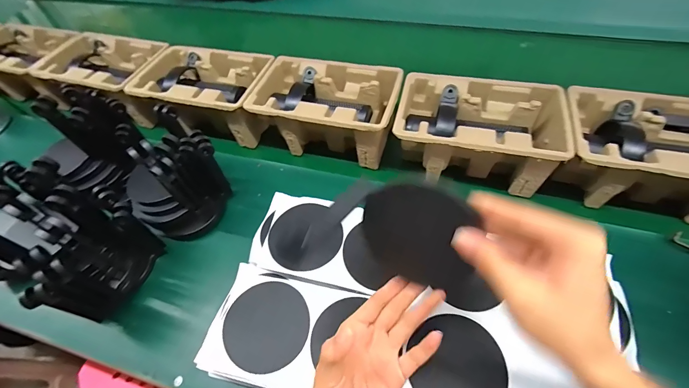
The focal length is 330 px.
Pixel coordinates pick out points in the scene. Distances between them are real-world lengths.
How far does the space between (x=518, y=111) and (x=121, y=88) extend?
2.119 ft

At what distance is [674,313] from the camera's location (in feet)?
1.240

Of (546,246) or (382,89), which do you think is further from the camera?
(382,89)

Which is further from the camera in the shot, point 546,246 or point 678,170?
point 678,170

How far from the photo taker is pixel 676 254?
42.5 centimetres

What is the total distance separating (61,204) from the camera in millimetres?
343

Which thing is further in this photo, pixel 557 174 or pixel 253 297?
pixel 557 174

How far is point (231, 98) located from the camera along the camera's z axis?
0.545 m

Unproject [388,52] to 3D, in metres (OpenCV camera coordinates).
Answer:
(0.150, -0.481, 1.106)

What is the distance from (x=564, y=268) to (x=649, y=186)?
385mm

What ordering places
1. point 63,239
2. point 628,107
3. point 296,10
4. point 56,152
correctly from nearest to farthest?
point 63,239
point 628,107
point 56,152
point 296,10

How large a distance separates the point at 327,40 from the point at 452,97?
73.7 centimetres

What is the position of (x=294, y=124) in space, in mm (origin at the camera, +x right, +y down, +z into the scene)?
(-78, -109, 511)

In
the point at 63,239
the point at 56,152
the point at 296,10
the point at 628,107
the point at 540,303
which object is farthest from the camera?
the point at 296,10

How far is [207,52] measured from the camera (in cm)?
60.7

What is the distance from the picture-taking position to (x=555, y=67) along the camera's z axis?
3.128 feet

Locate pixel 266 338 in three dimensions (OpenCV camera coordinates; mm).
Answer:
(-84, 156, 351)

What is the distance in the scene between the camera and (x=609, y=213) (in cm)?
47.2

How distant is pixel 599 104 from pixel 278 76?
49.3cm

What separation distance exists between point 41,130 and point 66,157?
28.6 cm

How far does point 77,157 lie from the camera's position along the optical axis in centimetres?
56.9

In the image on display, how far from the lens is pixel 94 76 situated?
0.583 metres

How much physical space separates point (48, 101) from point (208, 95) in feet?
0.658
